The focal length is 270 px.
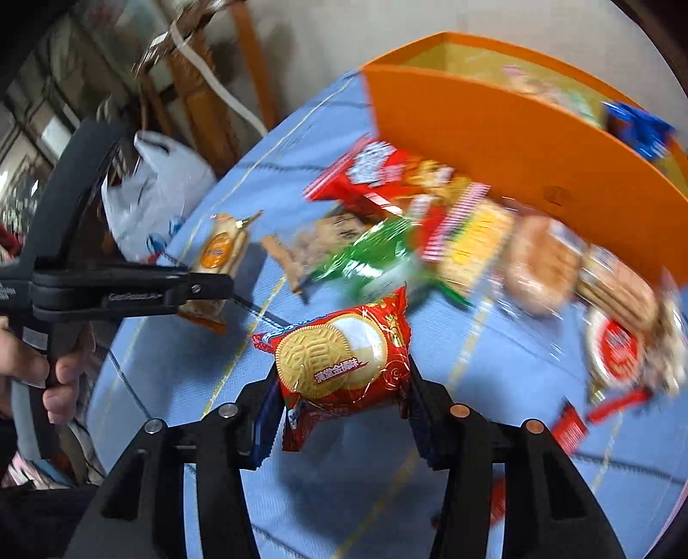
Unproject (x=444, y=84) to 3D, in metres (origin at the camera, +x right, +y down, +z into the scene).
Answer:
(0.065, -0.137, 0.125)

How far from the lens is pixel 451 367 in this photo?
0.508 feet

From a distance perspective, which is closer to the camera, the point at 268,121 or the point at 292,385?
the point at 292,385

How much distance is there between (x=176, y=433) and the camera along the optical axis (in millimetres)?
64

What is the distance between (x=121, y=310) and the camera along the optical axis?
0.321ft

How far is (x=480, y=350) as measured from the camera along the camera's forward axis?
0.15 meters

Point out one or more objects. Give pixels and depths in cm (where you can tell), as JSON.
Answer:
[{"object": "orange box", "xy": [495, 142], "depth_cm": 14.0}, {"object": "red biscuit packet", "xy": [344, 361], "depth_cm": 9.8}, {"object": "blue wrapper", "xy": [641, 125]}]

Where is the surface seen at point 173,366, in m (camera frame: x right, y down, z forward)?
(-0.163, 0.070, 0.206)

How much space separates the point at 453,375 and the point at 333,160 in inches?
9.44

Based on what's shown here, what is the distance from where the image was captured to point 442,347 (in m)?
0.16

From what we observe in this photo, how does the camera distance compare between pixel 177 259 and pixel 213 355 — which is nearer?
pixel 213 355

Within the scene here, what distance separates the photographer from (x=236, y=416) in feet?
0.23

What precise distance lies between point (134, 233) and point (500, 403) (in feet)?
2.25

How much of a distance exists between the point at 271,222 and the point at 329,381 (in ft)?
0.63

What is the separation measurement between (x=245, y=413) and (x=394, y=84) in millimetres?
215

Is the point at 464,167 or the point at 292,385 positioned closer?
the point at 292,385

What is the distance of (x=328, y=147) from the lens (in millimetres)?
278

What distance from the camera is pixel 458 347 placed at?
0.16m
